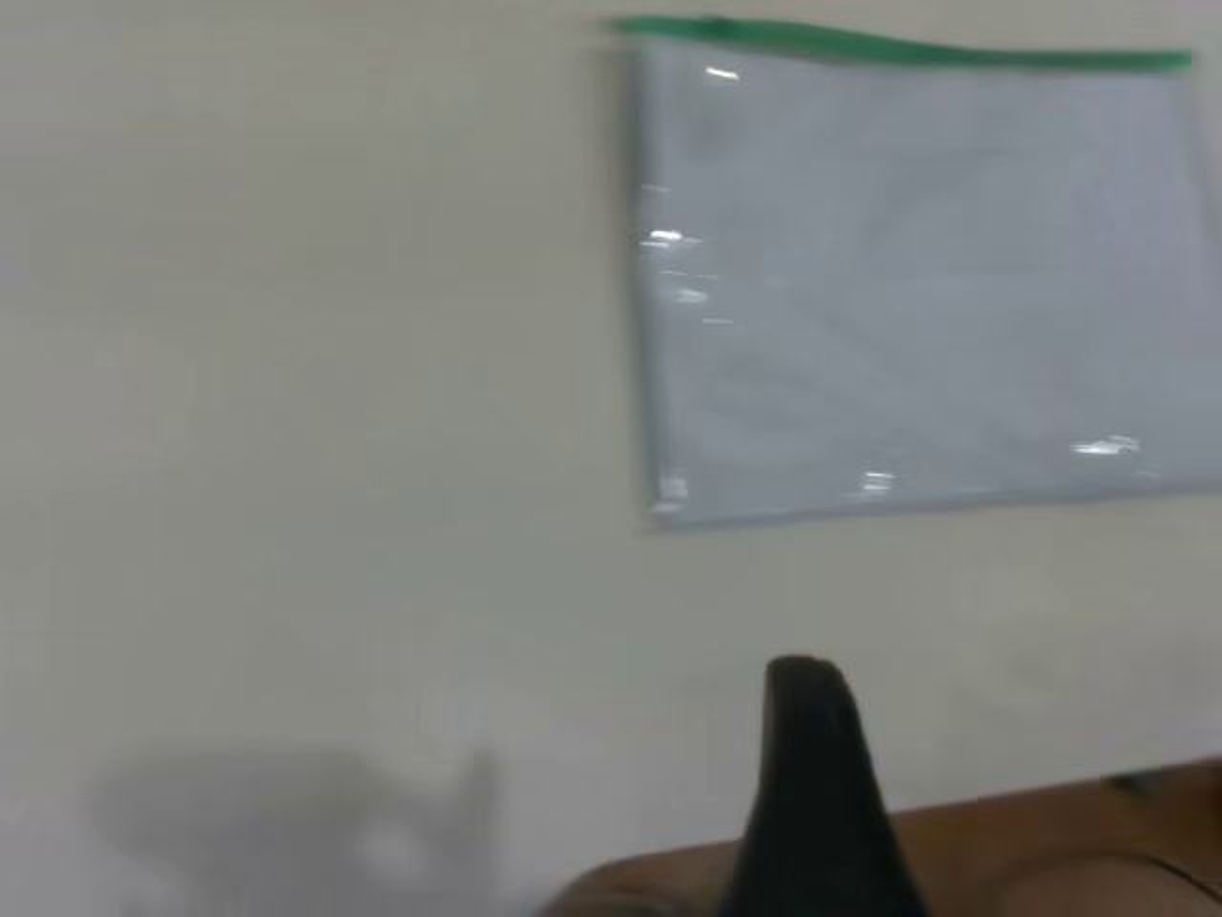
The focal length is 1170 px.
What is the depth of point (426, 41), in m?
0.528
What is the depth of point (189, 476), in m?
0.457
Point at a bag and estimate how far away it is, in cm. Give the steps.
Pixel: (917, 285)
Endpoints: (909, 42), (943, 508)
Span in the image = √((943 − 909)² + (508 − 42)²) = 467 px
Real span ≈ 23.6 cm
Distance = focal length × real span ÷ span in the image = 1170 × 23.6 ÷ 467 = 59.1 cm
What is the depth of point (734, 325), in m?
0.530
